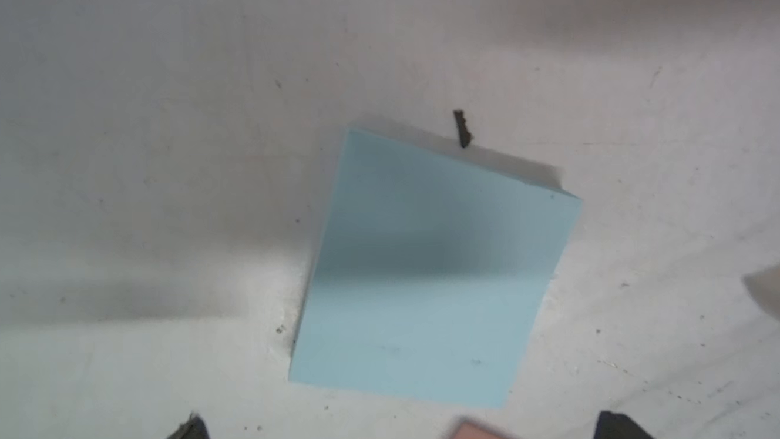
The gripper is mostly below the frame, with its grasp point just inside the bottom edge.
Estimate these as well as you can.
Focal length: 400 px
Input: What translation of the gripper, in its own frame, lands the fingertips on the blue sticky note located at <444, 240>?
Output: Right: 1.6 centimetres, up: 2.2 centimetres and forward: 4.7 centimetres
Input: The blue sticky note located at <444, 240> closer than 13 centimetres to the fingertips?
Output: Yes
